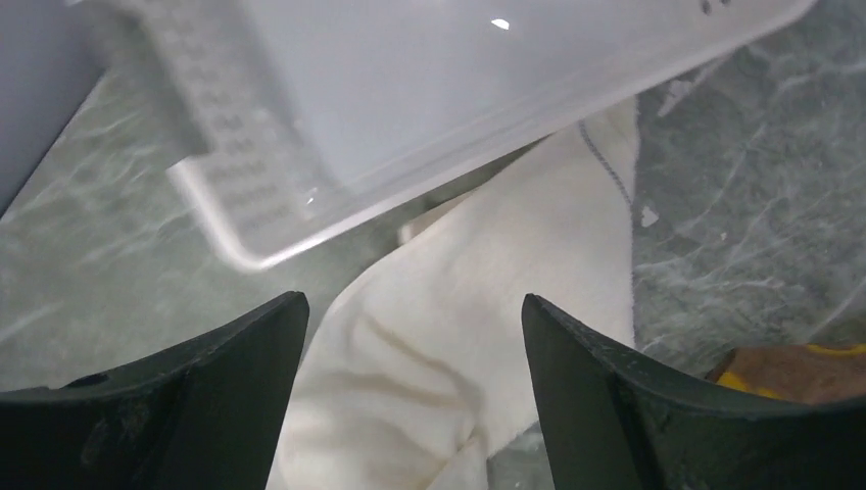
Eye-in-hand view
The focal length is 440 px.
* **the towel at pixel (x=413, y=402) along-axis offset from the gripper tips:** 3.6 cm.
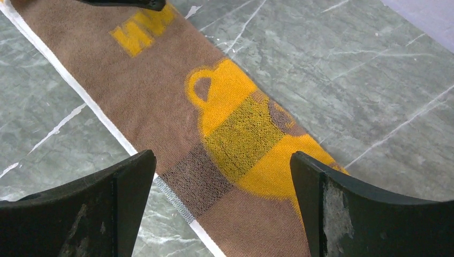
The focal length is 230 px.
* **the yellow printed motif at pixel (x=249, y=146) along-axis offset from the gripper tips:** 3.9 cm.
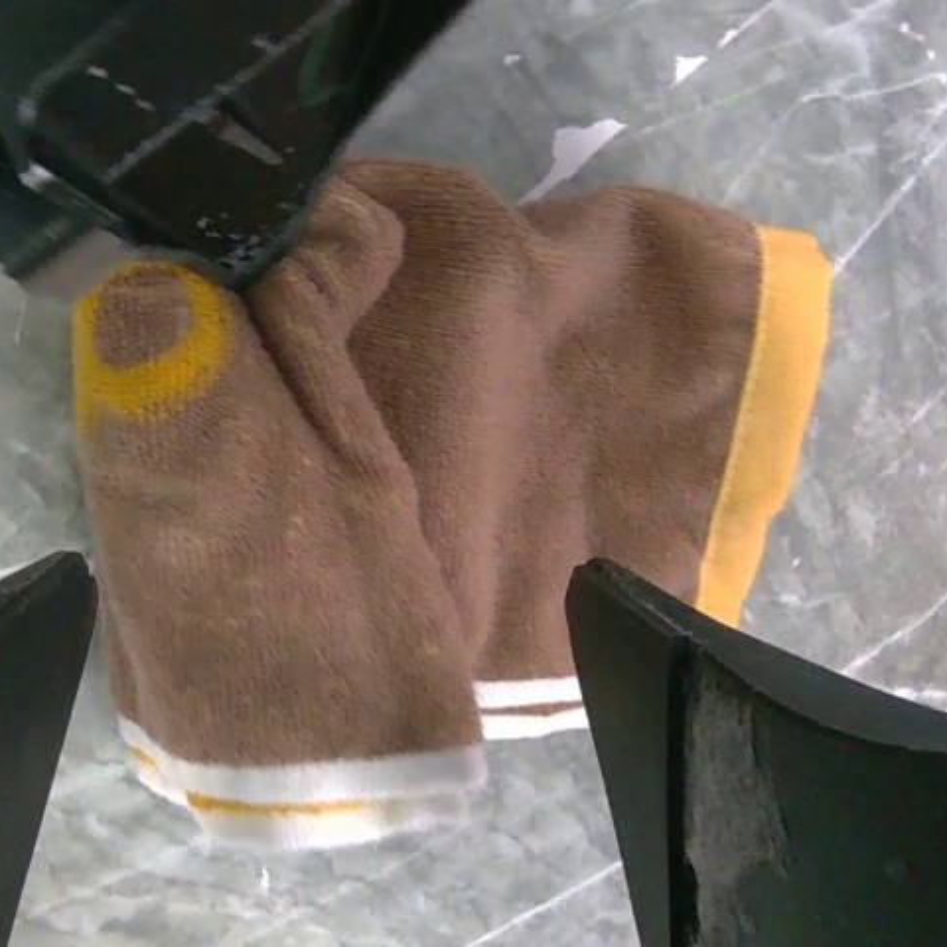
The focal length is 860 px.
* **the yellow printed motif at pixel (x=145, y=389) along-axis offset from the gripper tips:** 2.3 cm.
